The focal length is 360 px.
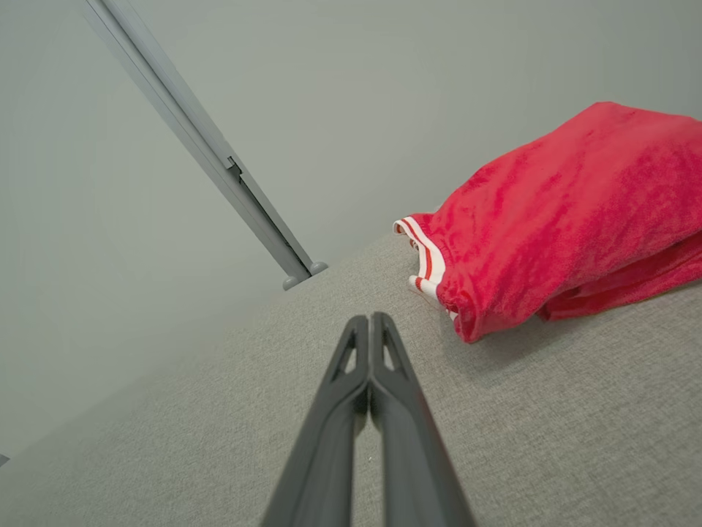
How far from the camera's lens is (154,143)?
0.695 meters

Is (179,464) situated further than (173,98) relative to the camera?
No

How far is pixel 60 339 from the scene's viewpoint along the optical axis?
835 millimetres

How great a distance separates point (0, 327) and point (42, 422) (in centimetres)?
30.0

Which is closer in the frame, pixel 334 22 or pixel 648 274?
pixel 648 274

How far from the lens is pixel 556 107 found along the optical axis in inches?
28.36

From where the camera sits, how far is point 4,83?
0.627m

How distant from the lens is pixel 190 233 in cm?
76.7

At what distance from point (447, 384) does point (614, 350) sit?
0.090 meters

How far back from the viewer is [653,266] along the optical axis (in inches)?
7.64

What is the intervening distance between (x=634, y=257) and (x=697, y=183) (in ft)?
0.181

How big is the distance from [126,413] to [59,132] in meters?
0.541

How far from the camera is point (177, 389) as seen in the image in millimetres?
401

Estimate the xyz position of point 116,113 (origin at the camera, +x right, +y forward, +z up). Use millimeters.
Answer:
(-417, 668, 265)

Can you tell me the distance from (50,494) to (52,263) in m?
0.550

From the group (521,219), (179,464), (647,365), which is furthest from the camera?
(179,464)

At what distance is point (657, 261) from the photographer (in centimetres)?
19.4

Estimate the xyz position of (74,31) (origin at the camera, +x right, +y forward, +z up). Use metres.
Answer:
(-0.450, 0.612, 0.379)

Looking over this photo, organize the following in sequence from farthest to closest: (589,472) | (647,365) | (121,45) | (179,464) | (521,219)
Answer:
(121,45), (179,464), (521,219), (647,365), (589,472)

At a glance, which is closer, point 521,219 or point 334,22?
point 521,219

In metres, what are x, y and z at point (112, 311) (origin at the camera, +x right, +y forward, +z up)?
(-0.539, 0.819, -0.109)

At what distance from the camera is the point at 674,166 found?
19.9cm

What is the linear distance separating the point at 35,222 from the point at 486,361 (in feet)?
2.907
